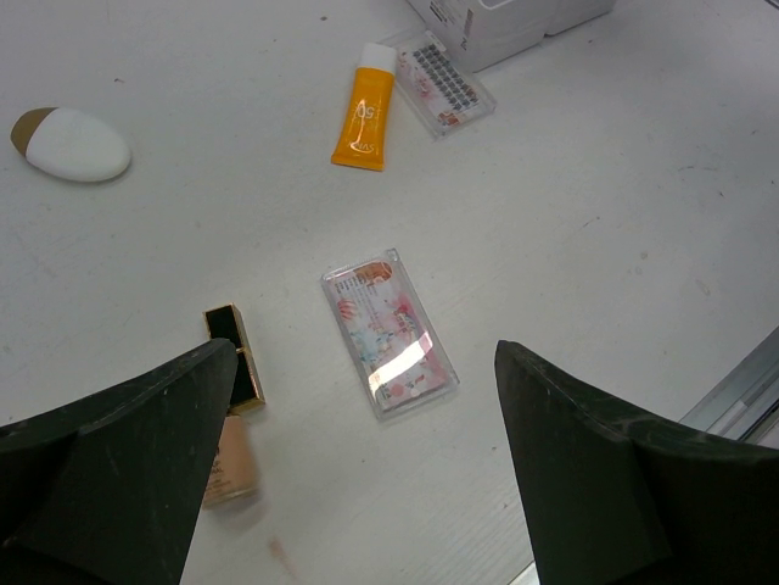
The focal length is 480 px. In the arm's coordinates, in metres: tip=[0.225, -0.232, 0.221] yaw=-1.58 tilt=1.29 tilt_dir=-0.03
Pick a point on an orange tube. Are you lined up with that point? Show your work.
Orange tube: at (363, 118)
Where the gripper would land if it went straight down: (361, 434)
Gap right in the image ≈ -0.003 m
Gap up in the image ≈ 0.260 m
Image right, in the arm's axes = (cos(yaw), sin(yaw)) = (cos(-1.58), sin(-1.58)) = (-0.009, -1.000)
Image up, in the arm's axes = (-sin(yaw), cos(yaw)) = (1.000, -0.009)
Move = gap right × image right + gap up × image up = -0.003 × (-0.009, -1.000) + 0.260 × (1.000, -0.009) = (0.260, 0.001) m
Target = tip + move = (0.225, -0.232) + (0.260, 0.001) = (0.485, -0.231) m
Distance to move = √(0.260² + 0.001²) = 0.260 m
Lined up (within 0.02 m)? 0.260 ≥ 0.02, so no
